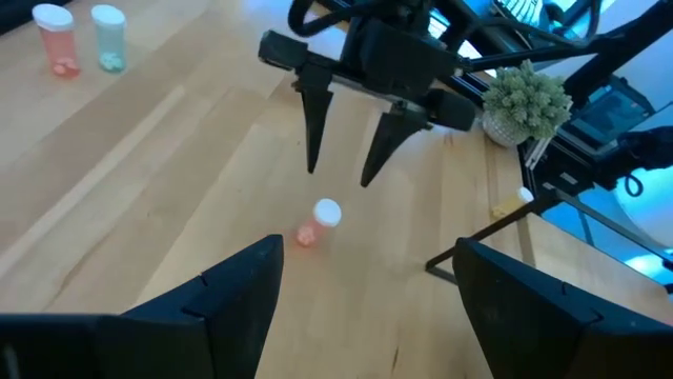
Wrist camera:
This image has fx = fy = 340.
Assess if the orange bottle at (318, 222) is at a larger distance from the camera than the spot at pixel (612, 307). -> Yes.
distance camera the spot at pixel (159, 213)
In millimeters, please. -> Its depth is about 315 mm.
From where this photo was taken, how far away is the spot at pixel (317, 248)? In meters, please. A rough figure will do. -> Roughly 0.38 m.
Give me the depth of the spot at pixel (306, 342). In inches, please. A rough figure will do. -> 12 in or so.
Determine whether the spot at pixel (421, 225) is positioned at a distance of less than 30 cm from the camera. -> No.
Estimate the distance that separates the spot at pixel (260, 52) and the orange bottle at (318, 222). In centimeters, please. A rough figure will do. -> It comes to 17 cm.
